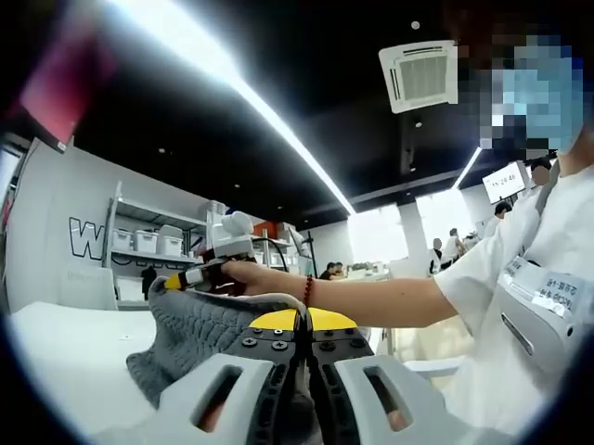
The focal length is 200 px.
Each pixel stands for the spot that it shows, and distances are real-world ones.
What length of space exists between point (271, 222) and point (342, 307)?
16.164ft

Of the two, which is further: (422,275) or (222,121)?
(422,275)

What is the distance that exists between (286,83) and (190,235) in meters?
2.733

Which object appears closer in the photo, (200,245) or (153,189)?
(153,189)

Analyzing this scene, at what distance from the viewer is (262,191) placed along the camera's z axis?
3795 millimetres

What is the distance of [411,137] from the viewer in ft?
8.487

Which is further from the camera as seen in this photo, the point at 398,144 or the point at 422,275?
the point at 422,275

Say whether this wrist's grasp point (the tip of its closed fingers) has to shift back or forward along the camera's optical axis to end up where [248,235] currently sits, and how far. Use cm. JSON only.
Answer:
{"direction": "forward", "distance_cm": 18.6}

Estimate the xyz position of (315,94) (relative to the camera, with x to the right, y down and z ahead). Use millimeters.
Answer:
(159, -1401, 1824)

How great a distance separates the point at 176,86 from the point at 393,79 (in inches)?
85.58

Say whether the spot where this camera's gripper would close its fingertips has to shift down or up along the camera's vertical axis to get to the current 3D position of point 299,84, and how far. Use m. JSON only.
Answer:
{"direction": "up", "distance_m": 1.474}

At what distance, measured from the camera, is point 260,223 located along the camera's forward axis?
186.06 inches

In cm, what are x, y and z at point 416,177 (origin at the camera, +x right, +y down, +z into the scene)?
(270.9, -103.8, 395.2)

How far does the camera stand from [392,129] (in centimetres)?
244.0

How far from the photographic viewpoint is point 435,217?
4876 millimetres

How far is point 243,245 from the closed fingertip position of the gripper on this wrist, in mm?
197

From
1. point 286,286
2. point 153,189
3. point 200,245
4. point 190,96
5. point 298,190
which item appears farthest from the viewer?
point 298,190

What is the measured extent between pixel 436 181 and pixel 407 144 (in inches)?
99.95

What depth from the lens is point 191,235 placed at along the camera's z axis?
2991 mm

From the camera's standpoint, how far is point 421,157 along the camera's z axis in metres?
3.142

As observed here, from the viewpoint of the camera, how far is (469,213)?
4.431m

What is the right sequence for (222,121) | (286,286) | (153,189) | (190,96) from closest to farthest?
(286,286) → (190,96) → (222,121) → (153,189)

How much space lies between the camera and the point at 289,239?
5.055 m

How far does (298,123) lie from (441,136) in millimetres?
2483

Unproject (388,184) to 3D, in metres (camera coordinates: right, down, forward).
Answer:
(2.040, -0.878, 4.192)

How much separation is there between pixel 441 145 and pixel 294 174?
9.397ft

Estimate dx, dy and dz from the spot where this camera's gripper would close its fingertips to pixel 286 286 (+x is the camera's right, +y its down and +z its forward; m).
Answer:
(-0.017, 0.035, 0.129)
